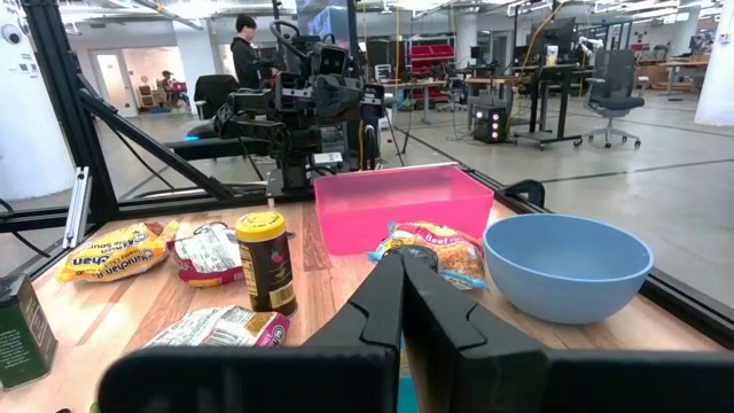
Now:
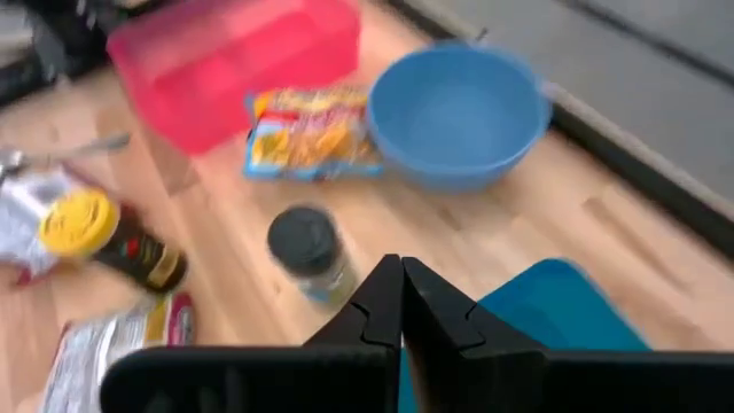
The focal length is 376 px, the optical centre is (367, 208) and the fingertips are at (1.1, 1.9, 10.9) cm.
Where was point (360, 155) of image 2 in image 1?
[469, 268]
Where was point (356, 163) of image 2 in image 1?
[464, 273]
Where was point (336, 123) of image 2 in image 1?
[455, 244]
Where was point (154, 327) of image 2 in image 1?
[255, 324]
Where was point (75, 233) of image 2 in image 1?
[257, 224]
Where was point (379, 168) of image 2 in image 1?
[482, 283]
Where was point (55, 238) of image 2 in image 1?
[246, 224]
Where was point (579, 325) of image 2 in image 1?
out of view
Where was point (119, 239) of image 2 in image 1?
[276, 245]
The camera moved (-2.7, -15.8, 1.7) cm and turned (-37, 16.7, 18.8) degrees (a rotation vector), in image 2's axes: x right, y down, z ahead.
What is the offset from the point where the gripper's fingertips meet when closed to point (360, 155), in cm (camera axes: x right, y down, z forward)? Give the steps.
Match in image 1: (469, 268)
Lens distortion: small
With the camera's turn undone = (469, 268) rotated by (37, -16.7, -18.8) degrees = (332, -8)
Disparity in y = -8 - 155 = -163 px
Pixels from centre = -8 - 208 = -216 px
Depth = (focal length * move down - pixels from centre * move ahead) / disparity = (376 * (-15.8) - (-216) * 1.7) / (-163) = (-5940.8 - (-367.2)) / (-163) = -5573.6 / (-163) = 34.2 cm
Right of the camera = (x - centre x) * depth / focal length = (360 - 367) * 34.2 / 376 = -0.6 cm
Down from the camera = (y - centre y) * depth / focal length = (155 - 208) * 34.2 / 376 = -4.8 cm
From the fingertips = (right, down, depth) - fingertips = (-0.6, -4.8, 34.2) - (1.1, 1.9, 10.9) = (-1.7, -6.7, 23.3) cm
Would closing now pinch that exact spot? no
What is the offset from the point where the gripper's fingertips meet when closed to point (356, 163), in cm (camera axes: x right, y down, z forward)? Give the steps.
Match in image 1: (464, 273)
Lens distortion: small
With the camera's turn undone = (464, 273) rotated by (37, -16.7, -18.8) degrees = (328, -1)
Disparity in y = -1 - 163 = -164 px
Pixels from centre = -1 - 208 = -209 px
Depth = (focal length * move down - pixels from centre * move ahead) / disparity = (376 * (-15.8) - (-209) * 1.7) / (-164) = (-5940.8 - (-355.3)) / (-164) = -5585.5 / (-164) = 34.1 cm
Right of the camera = (x - centre x) * depth / focal length = (356 - 367) * 34.1 / 376 = -1.0 cm
Down from the camera = (y - centre y) * depth / focal length = (163 - 208) * 34.1 / 376 = -4.1 cm
From the fingertips = (right, down, depth) - fingertips = (-1.0, -4.1, 34.1) - (1.1, 1.9, 10.9) = (-2.1, -6.0, 23.2) cm
Would closing now pinch that exact spot? no
